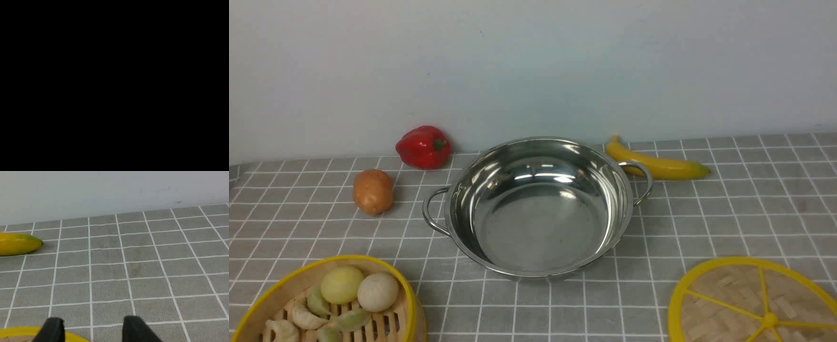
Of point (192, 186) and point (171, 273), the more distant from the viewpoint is point (192, 186).
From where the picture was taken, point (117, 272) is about 440 millimeters away.
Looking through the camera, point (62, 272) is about 445 millimeters away.
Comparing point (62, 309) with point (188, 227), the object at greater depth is point (188, 227).
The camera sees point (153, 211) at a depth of 595 millimeters.
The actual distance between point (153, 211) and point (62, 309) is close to 286 millimeters.
